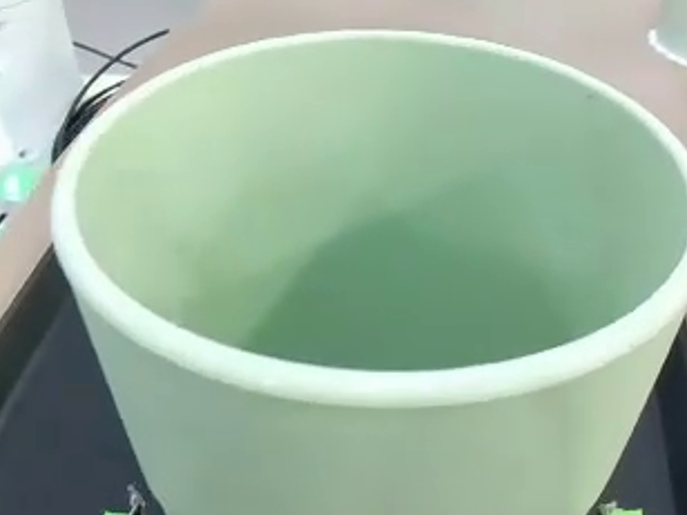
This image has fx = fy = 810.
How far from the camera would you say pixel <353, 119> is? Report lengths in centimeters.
14.5 cm
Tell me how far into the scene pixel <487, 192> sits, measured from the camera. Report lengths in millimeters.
145 mm
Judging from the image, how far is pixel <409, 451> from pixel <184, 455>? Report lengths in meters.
0.029 m
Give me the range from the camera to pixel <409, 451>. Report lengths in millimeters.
78 mm
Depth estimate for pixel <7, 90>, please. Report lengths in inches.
24.8 in
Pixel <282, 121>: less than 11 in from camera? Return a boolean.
true
